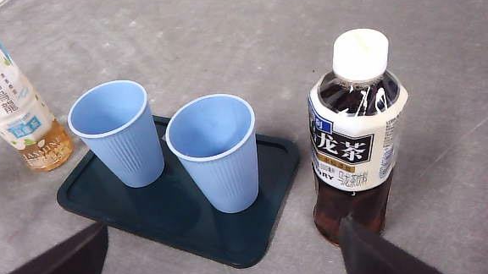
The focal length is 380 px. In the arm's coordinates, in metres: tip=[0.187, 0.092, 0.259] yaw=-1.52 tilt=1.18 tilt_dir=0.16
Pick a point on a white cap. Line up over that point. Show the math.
White cap: pixel (361, 48)
Going straight down, the gripper lands: below the image
Error right in the image ≈ 0.074 m
Error up in the image ≈ 0.130 m
Image right, in the arm's axes = (cos(yaw), sin(yaw)) = (cos(-1.52), sin(-1.52)) = (0.051, -0.999)
Image up, in the arm's axes = (-sin(yaw), cos(yaw)) = (0.999, 0.051)
Move = error right * image right + error up * image up = 0.074 * (0.051, -0.999) + 0.130 * (0.999, 0.051) = (0.134, -0.067) m
Goal = tip + move = (0.187, 0.092) + (0.134, -0.067) = (0.321, 0.025) m
Length of the move = sqrt(0.134^2 + (-0.067)^2) = 0.150 m
Lined up already (within 0.02 m)? 0.150 >= 0.02, so no
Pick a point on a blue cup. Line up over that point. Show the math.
Blue cup: pixel (110, 117)
Going straight down, the gripper lands: below the image
Error right in the image ≈ -0.168 m
Error up in the image ≈ 0.256 m
Image right, in the arm's axes = (cos(yaw), sin(yaw)) = (cos(-1.52), sin(-1.52)) = (0.051, -0.999)
Image up, in the arm's axes = (-sin(yaw), cos(yaw)) = (0.999, 0.051)
Move = error right * image right + error up * image up = -0.168 * (0.051, -0.999) + 0.256 * (0.999, 0.051) = (0.247, 0.181) m
Goal = tip + move = (0.187, 0.092) + (0.247, 0.181) = (0.434, 0.273) m
Length of the move = sqrt(0.247^2 + 0.181^2) = 0.306 m
Lined up already (within 0.02 m)? 0.306 >= 0.02, so no
